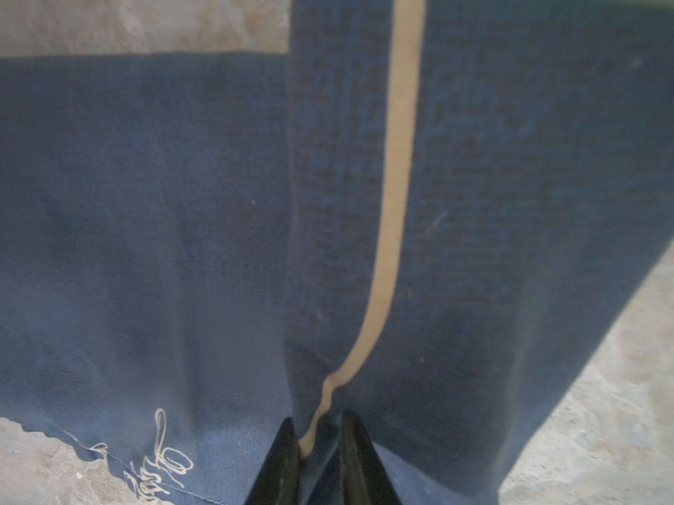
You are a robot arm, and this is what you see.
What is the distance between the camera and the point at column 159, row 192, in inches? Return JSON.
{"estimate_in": 4.0}
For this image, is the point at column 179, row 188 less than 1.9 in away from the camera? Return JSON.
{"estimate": false}
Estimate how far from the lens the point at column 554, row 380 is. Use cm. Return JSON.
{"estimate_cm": 11.5}
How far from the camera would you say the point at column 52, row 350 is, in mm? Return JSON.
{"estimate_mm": 149}
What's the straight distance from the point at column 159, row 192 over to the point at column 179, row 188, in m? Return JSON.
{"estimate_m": 0.009}
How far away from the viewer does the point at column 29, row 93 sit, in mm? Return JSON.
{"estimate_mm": 107}
